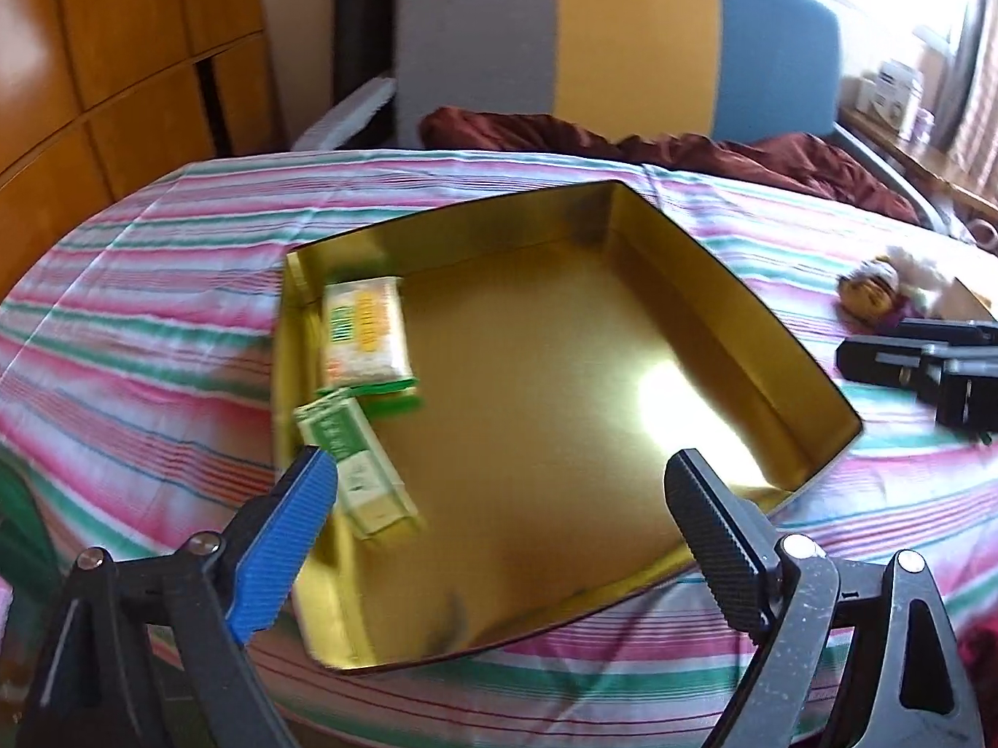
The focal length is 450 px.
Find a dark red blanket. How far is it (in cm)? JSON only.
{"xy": [685, 151], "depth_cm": 51.3}
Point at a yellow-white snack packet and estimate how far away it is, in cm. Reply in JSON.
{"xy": [364, 333], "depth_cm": 27.5}
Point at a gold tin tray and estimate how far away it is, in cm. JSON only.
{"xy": [736, 325], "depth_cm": 27.0}
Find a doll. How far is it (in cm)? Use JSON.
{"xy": [867, 285], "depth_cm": 29.8}
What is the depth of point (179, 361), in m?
0.285
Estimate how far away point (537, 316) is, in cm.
31.2
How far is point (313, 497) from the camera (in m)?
0.098
